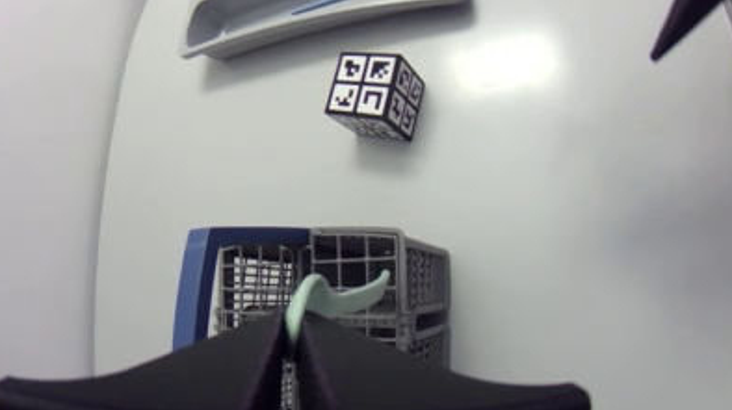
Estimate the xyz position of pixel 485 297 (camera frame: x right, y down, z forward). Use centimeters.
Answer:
(10.0, 7.5, 33.1)

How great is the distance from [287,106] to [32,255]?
0.467m

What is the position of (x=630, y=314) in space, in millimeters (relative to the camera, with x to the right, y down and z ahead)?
(211, 82, 275)

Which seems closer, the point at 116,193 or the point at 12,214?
the point at 12,214

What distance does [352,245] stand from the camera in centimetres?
26.1

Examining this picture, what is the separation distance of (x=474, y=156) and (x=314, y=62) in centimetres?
21.1

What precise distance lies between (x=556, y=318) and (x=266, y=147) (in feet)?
1.125

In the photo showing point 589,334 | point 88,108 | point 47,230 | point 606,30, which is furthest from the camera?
point 88,108

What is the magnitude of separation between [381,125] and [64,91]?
572 millimetres

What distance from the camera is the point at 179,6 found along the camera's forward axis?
604 millimetres

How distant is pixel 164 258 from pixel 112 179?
21.4 cm

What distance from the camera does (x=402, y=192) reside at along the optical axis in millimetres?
380

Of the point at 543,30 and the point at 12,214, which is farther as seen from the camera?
the point at 12,214

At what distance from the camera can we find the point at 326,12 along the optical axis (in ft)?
1.289

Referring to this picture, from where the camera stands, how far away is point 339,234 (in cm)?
26.1

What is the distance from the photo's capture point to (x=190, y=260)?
0.637 ft

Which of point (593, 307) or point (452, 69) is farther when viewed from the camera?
point (452, 69)

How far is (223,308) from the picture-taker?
29.5 cm

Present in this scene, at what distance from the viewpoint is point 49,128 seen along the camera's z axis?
0.536m

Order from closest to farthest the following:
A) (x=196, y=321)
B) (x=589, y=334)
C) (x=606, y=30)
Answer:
(x=196, y=321) < (x=589, y=334) < (x=606, y=30)

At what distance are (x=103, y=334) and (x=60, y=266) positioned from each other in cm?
13.5

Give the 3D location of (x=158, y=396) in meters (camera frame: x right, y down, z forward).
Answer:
(-0.024, 0.023, 0.042)

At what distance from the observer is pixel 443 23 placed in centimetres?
38.7
